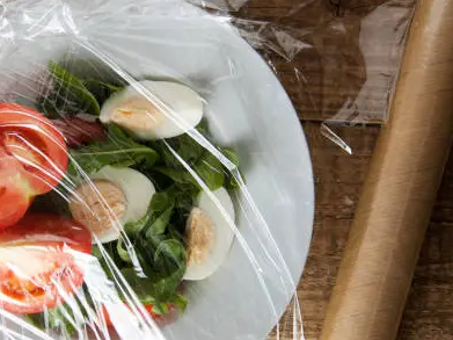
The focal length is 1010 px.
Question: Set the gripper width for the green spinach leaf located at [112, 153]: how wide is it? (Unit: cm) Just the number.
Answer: 2

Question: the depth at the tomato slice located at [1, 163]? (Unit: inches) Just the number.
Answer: 22

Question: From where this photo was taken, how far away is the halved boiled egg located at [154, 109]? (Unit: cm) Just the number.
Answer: 55

